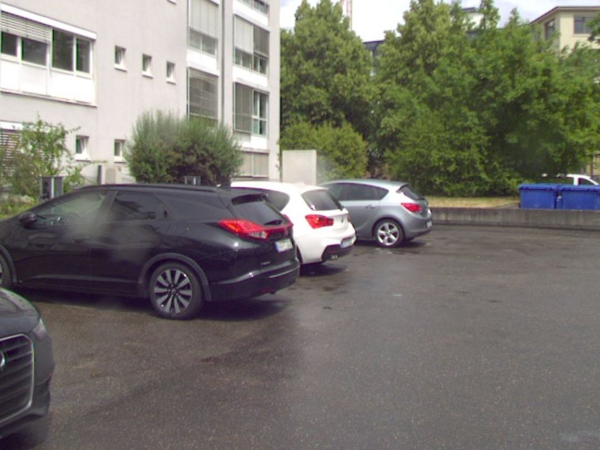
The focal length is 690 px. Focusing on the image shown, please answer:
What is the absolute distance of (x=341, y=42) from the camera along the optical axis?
4658 cm

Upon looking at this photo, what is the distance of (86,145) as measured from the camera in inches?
834

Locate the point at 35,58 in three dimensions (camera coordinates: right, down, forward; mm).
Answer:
(-9130, -5584, 22795)

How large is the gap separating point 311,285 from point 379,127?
1382 inches

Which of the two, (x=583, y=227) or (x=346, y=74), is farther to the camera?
(x=346, y=74)

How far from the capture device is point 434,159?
27751mm

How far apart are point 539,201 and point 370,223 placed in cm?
1035

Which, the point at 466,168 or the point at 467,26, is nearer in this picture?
the point at 466,168

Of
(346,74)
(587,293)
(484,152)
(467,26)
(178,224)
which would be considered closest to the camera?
(178,224)

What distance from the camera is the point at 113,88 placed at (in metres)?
22.3

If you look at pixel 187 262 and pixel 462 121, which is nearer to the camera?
pixel 187 262

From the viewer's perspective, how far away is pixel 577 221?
18.8 m

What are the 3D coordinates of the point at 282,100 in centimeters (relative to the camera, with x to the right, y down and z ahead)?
(-111, -781, 4386)

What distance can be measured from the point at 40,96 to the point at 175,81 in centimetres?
764

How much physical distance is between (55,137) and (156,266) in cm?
1008

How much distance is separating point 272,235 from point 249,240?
0.35 m

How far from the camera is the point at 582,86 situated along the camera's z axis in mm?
26917

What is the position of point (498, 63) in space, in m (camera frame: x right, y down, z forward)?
(7.81, -6.20, 27.22)

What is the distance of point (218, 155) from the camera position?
61.8ft

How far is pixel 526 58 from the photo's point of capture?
27.9m

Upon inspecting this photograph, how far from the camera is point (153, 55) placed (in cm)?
2458

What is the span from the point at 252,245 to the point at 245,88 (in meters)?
25.9

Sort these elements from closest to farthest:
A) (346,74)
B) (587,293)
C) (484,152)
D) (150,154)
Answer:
(587,293) < (150,154) < (484,152) < (346,74)
